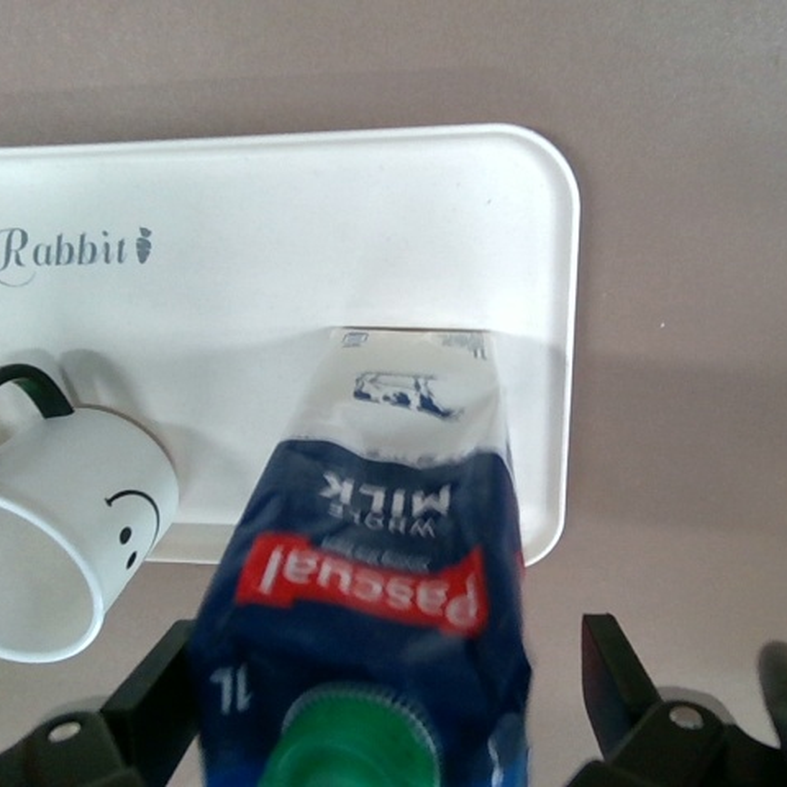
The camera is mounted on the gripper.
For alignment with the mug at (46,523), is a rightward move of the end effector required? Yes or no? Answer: No.
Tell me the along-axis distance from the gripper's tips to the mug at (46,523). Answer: 8.9 centimeters.
